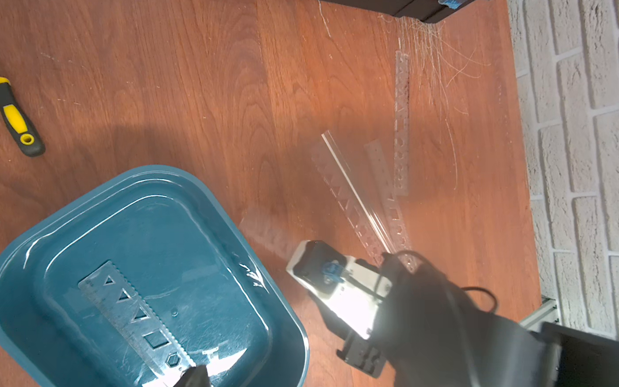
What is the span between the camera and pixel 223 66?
0.339 metres

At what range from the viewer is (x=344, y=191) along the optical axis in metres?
0.406

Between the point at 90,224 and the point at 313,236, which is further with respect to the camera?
the point at 313,236

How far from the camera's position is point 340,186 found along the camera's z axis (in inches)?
15.93

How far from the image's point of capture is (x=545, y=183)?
26.03 inches

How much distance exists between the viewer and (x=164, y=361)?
0.925 ft

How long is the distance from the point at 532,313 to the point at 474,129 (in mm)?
392

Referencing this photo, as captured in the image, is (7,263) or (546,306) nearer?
(7,263)

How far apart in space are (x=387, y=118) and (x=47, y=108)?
0.400 m

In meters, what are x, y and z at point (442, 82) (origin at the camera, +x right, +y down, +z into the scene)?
(0.232, -0.180, 0.528)

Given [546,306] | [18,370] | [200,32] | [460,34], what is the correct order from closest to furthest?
1. [18,370]
2. [200,32]
3. [460,34]
4. [546,306]

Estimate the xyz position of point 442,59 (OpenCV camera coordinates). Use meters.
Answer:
(0.232, -0.218, 0.532)

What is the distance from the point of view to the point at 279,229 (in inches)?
14.04

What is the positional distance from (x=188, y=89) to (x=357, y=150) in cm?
22.7

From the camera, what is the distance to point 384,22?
466 mm

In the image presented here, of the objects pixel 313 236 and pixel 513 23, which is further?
pixel 513 23

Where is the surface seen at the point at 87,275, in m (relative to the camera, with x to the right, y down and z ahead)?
(-0.196, 0.068, 0.258)

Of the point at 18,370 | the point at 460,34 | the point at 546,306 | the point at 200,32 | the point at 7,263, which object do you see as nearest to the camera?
the point at 7,263

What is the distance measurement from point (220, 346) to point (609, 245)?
0.730 meters

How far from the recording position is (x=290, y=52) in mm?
382

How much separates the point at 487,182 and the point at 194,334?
0.561 meters

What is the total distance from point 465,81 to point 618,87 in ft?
0.870

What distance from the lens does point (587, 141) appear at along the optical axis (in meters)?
0.592
